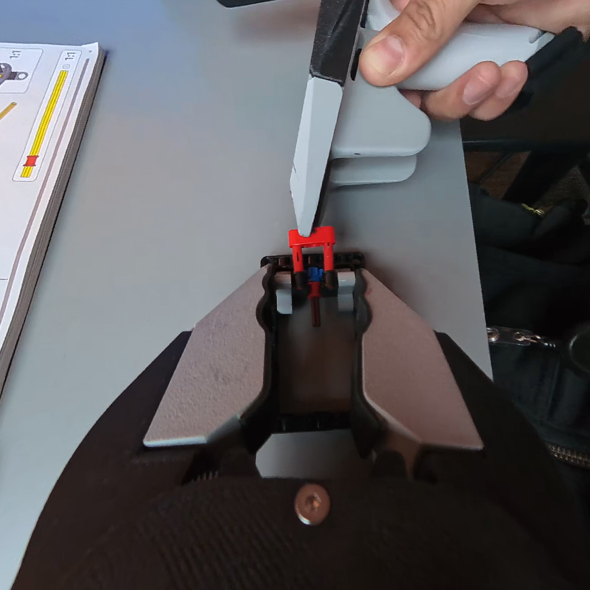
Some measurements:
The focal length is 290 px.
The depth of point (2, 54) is 0.224m.
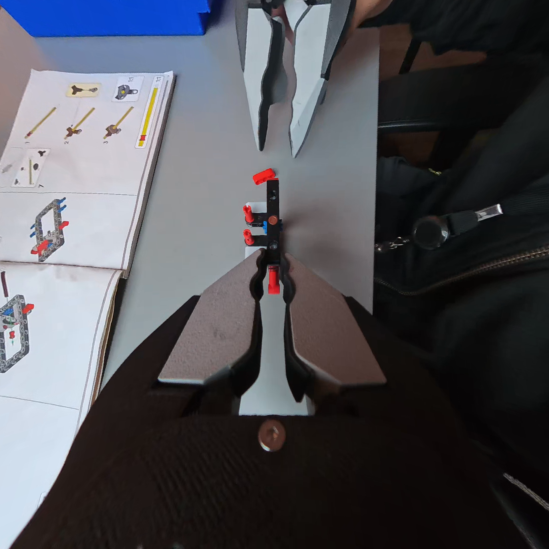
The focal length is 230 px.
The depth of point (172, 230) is 0.246m.
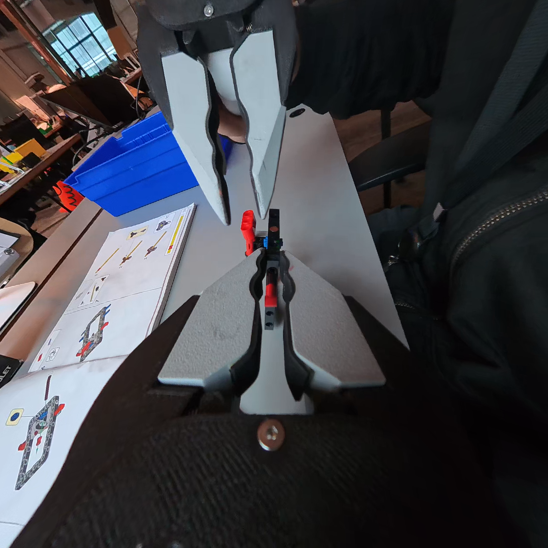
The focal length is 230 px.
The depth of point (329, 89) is 0.243m.
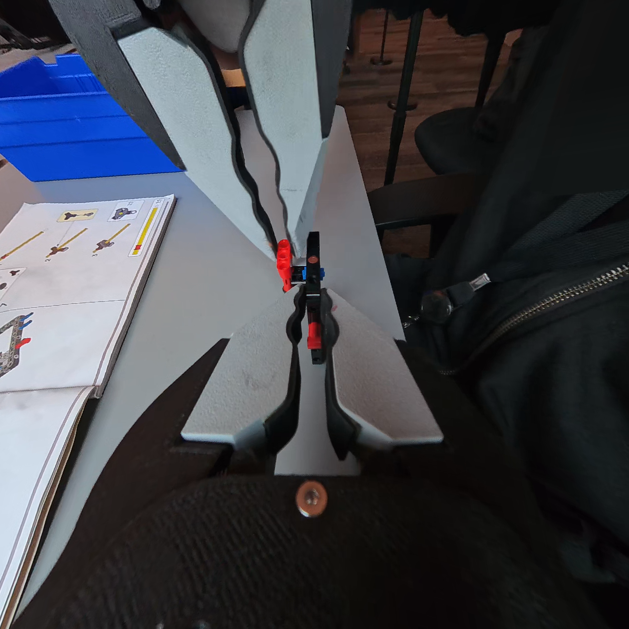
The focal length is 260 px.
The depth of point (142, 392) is 0.204m.
